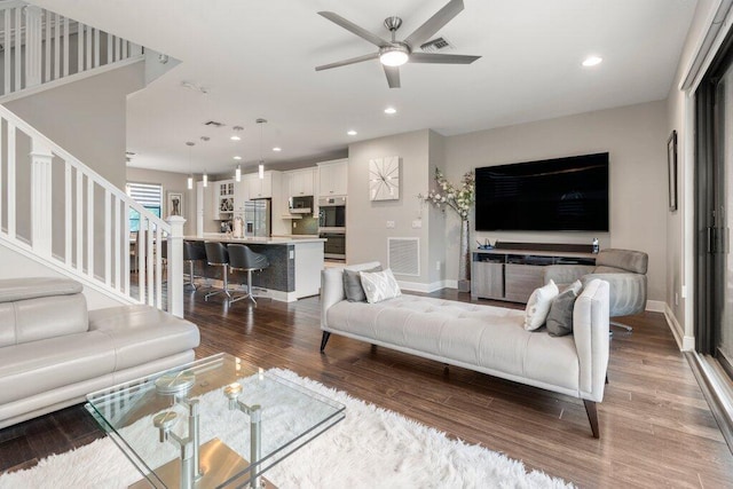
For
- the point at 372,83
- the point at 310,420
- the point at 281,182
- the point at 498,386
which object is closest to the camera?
the point at 310,420

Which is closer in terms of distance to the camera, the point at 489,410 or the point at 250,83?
the point at 489,410

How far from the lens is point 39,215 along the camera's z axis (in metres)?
2.68

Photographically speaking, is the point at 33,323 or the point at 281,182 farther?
the point at 281,182

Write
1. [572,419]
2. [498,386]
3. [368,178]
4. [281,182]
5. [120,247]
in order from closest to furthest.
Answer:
[572,419] < [498,386] < [120,247] < [368,178] < [281,182]

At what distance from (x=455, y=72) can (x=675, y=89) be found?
232cm

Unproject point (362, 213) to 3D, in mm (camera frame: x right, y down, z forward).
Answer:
(-74, -572, 6555)

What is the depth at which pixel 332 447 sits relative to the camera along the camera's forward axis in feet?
5.68

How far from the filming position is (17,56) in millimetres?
3559

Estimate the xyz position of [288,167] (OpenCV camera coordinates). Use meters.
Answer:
(-1.95, -1.91, 8.82)

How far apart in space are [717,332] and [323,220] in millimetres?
6139

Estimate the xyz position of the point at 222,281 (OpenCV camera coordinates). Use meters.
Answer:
(-2.47, 0.63, 6.09)

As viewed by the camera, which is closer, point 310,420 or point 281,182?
point 310,420

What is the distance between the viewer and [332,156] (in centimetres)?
781

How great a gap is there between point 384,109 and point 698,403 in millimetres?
4230

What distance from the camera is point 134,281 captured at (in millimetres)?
6832

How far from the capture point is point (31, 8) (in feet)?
11.5

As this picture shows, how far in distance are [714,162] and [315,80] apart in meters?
3.65

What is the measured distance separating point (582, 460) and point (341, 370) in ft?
5.20

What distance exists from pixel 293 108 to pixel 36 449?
13.8 feet

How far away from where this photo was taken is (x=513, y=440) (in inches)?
71.9

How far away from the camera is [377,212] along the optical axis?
637 centimetres

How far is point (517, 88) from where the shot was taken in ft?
13.4
